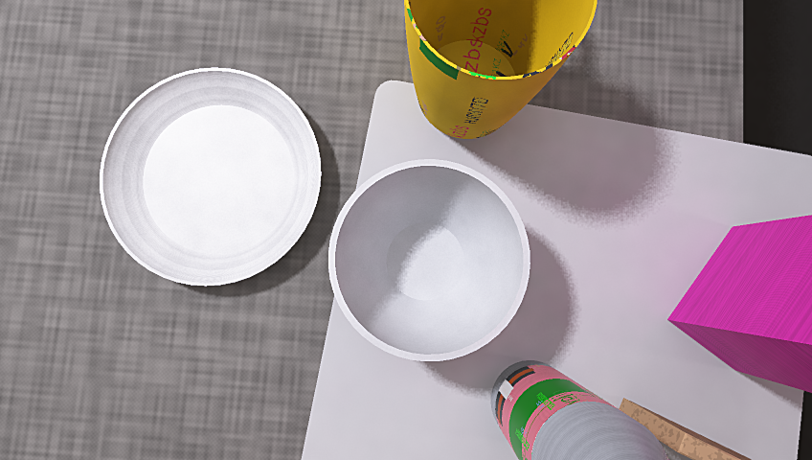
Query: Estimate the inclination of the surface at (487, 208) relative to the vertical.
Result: 20 deg
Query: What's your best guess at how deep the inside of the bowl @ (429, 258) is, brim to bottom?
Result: 2.0 in
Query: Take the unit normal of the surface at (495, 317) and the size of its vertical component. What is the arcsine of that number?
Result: 11 deg
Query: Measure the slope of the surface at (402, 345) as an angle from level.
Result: 79 deg
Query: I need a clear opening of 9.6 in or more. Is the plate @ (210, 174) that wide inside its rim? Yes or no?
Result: no
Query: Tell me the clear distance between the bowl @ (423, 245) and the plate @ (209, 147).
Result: 1.3 in
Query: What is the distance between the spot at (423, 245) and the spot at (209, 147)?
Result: 6.1 in
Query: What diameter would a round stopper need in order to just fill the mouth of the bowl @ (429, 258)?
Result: 3.9 in
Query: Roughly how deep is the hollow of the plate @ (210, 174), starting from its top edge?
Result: 0.5 in
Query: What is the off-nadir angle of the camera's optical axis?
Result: 6 deg
